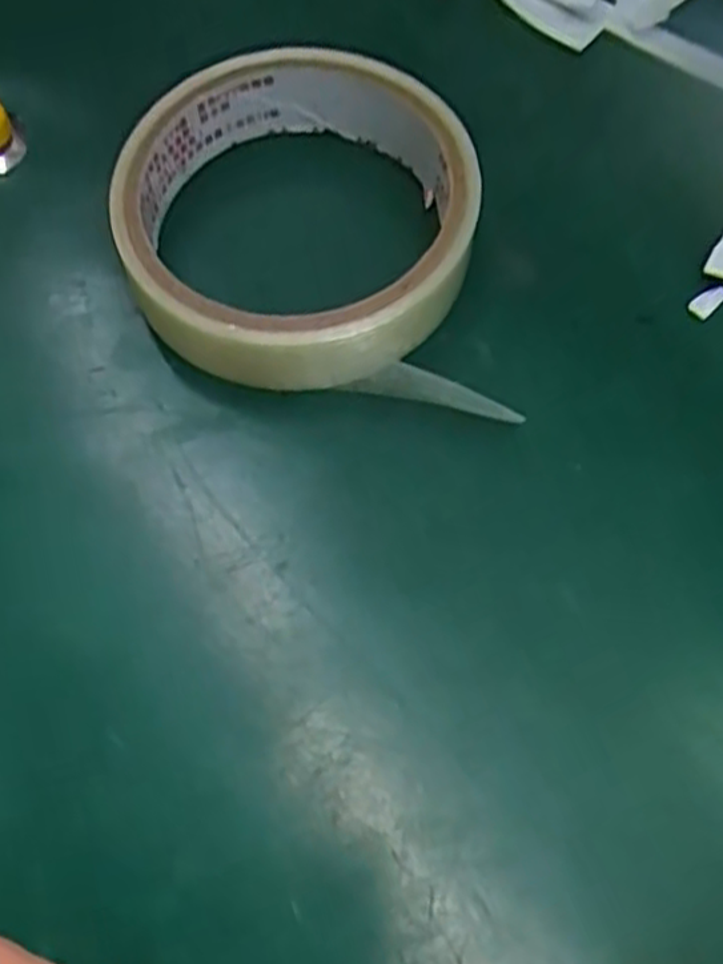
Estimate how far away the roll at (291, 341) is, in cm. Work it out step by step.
Edges: (109, 218), (478, 218)
Actual size ≈ 9.4 cm
Apparent size = 478 − 109 = 369 px
Focal length ≈ 890 px
Distance from the camera = focal length × actual size / apparent size = 890 × 9.4 / 369 = 22.7 cm
